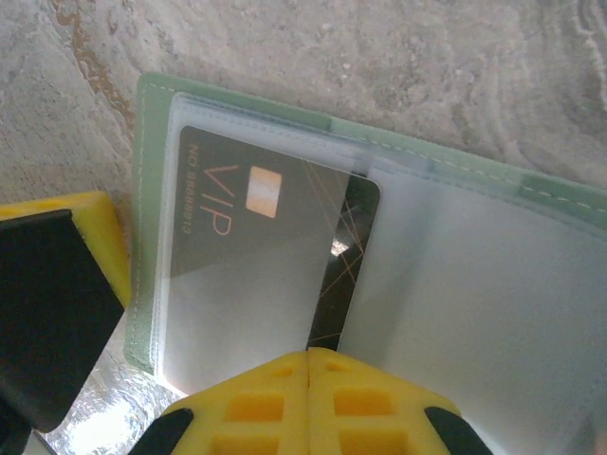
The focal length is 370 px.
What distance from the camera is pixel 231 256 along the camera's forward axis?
0.360 ft

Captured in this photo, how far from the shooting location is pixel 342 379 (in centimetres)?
7.4

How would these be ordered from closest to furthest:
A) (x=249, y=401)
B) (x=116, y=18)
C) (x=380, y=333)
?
(x=249, y=401) → (x=380, y=333) → (x=116, y=18)

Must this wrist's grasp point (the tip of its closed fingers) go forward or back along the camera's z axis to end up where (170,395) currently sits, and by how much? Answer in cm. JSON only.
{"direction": "forward", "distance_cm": 5.0}

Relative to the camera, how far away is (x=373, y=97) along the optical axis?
86mm

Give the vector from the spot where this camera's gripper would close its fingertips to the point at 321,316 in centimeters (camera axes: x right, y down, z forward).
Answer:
(0.3, -1.2, 0.6)

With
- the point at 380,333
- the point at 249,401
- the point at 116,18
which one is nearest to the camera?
the point at 249,401

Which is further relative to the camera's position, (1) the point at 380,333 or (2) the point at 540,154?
(1) the point at 380,333

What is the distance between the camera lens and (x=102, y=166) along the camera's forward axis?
13.4cm

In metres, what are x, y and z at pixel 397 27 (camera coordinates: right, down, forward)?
(0.020, -0.044, 0.080)

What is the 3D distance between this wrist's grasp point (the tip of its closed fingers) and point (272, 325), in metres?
0.019

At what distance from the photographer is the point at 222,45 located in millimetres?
101

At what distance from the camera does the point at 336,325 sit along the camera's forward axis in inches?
3.88

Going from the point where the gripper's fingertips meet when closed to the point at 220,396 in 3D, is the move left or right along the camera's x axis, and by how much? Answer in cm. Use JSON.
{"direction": "left", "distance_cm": 1.7}

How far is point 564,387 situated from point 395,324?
0.037 m

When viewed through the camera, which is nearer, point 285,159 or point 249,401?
point 249,401

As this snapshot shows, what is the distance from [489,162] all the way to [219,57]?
0.246 ft

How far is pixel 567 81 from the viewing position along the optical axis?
0.069m

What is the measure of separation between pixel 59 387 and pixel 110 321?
2.0 cm

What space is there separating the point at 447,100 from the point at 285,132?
0.039 metres

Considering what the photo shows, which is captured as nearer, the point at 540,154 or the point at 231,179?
the point at 540,154

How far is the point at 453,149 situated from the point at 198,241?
7.7cm

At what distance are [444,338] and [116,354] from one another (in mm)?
133

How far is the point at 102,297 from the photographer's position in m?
0.106

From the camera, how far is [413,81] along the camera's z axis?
0.081 meters

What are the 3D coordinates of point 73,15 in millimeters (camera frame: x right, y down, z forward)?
(-79, -72, 125)

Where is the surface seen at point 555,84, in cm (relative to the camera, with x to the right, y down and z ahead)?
(4.8, -2.7, 7.0)
